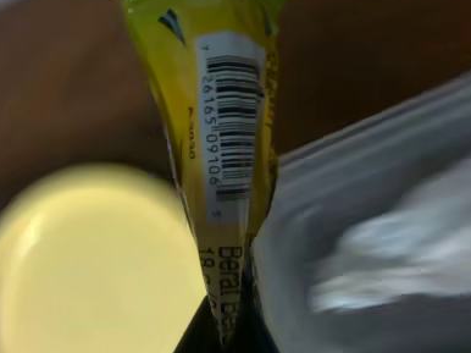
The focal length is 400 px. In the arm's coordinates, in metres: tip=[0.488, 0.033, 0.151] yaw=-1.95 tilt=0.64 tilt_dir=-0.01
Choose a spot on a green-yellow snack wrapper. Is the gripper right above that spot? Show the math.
Green-yellow snack wrapper: at (215, 109)
Where the gripper would land: (286, 280)
Gap right in the image ≈ 0.004 m
Gap up in the image ≈ 0.047 m
Image right, in the arm's axes = (cos(yaw), sin(yaw)) = (cos(-1.95), sin(-1.95)) = (-0.370, -0.929)
Image up, in the arm's axes = (-sin(yaw), cos(yaw)) = (0.929, -0.370)
Move = gap right * image right + gap up * image up = 0.004 * (-0.370, -0.929) + 0.047 * (0.929, -0.370) = (0.042, -0.021) m
Goal = tip + move = (0.488, 0.033) + (0.042, -0.021) = (0.530, 0.012) m
Distance to move = sqrt(0.042^2 + (-0.021)^2) = 0.047 m
Lined up (within 0.02 m)? 0.047 >= 0.02, so no
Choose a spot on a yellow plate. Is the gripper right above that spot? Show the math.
Yellow plate: at (79, 293)
Where the gripper would land: (286, 280)
Gap right in the image ≈ -0.141 m
Gap up in the image ≈ -0.014 m
Image right, in the arm's axes = (cos(yaw), sin(yaw)) = (cos(-1.95), sin(-1.95)) = (-0.370, -0.929)
Image up, in the arm's axes = (-sin(yaw), cos(yaw)) = (0.929, -0.370)
Move = gap right * image right + gap up * image up = -0.141 * (-0.370, -0.929) + (-0.014) * (0.929, -0.370) = (0.039, 0.136) m
Goal = tip + move = (0.488, 0.033) + (0.039, 0.136) = (0.527, 0.169) m
Distance to move = sqrt(0.039^2 + 0.136^2) = 0.141 m
Lined up (within 0.02 m)? 0.141 >= 0.02, so no
